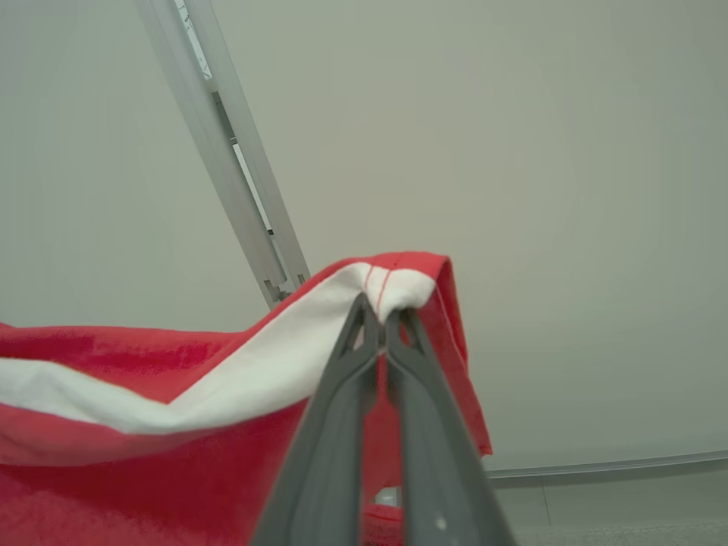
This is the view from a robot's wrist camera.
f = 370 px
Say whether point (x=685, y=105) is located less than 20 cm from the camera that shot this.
nope
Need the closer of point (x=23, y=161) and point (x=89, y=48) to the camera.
point (x=89, y=48)
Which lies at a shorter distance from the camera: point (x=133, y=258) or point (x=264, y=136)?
point (x=264, y=136)
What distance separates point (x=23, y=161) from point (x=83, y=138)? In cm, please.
around 10.5 cm
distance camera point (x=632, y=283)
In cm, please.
around 44.7 cm
